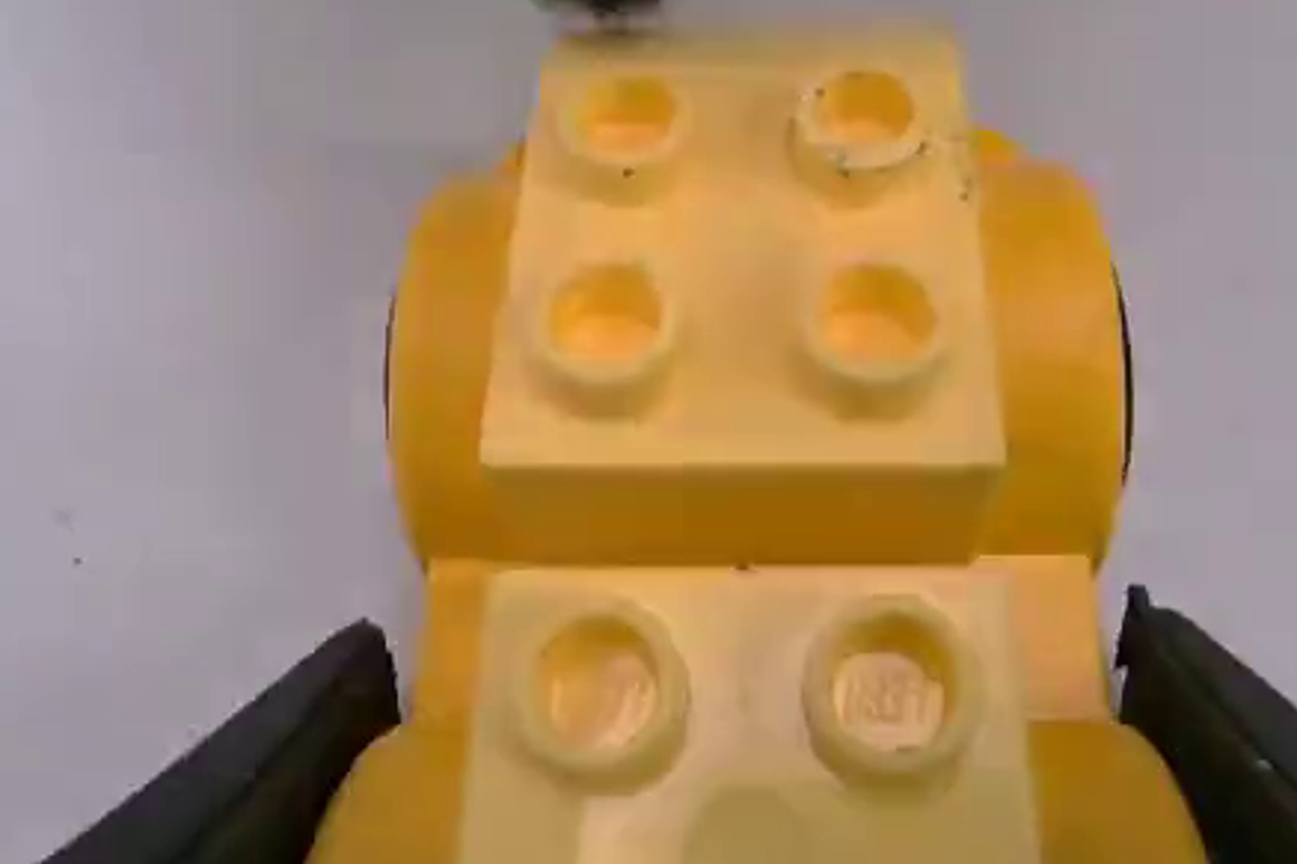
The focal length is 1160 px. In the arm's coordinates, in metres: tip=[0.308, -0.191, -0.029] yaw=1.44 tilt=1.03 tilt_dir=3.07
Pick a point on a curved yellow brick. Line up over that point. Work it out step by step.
Curved yellow brick: at (1123, 856)
Where the gripper would land: (761, 681)
Gap right in the picture ≈ 0.023 m
Gap up in the picture ≈ -0.015 m
Picture right, in the arm's axes = (cos(yaw), sin(yaw)) = (cos(1.44), sin(1.44)) = (0.130, 0.991)
Picture up, in the arm's axes = (-sin(yaw), cos(yaw)) = (-0.991, 0.130)
Move = gap right · picture right + gap up · picture up = 0.023 · (0.130, 0.991) + (-0.015) · (-0.991, 0.130) = (0.018, 0.021) m
New position = tip + move = (0.308, -0.191) + (0.018, 0.021) = (0.326, -0.170) m
Distance to move = √(0.018² + 0.021²) = 0.028 m
Lined up before moving (within 0.02 m)? 0.028 ≥ 0.02, so no
